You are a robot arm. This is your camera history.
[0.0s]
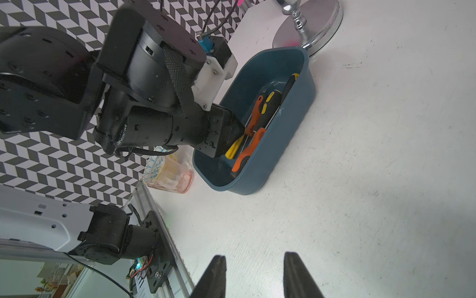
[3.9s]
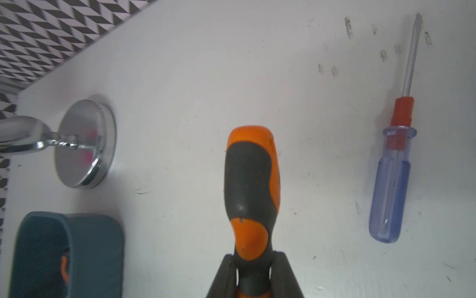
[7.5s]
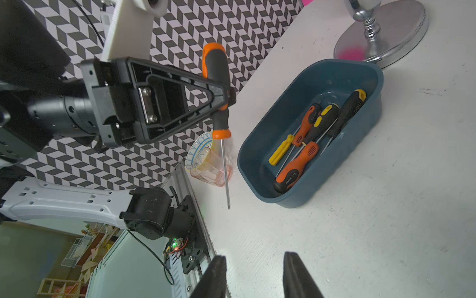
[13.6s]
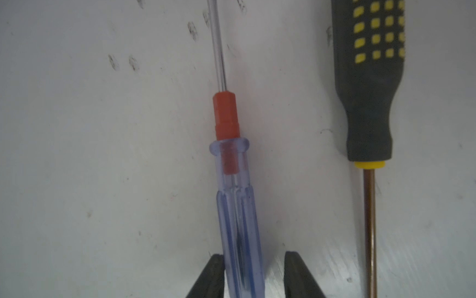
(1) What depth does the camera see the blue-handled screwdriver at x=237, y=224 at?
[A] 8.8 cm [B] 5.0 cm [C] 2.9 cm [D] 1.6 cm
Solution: A
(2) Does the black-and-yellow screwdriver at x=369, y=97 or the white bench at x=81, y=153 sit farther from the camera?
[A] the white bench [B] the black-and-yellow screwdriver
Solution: A
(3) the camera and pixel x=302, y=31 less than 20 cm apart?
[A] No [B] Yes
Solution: B
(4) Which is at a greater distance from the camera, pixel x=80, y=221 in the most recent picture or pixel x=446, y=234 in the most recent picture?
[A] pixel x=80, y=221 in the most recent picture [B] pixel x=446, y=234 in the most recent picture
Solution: A
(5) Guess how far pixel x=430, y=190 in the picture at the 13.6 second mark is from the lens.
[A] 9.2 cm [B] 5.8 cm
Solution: A
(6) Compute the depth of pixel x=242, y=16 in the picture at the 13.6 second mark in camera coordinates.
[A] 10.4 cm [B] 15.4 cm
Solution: A
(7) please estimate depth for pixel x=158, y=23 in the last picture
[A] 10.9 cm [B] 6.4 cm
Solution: A
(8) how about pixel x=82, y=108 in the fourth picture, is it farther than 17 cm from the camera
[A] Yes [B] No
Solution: B
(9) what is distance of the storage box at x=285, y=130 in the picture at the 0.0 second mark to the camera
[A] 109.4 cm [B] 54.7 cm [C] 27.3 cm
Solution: C
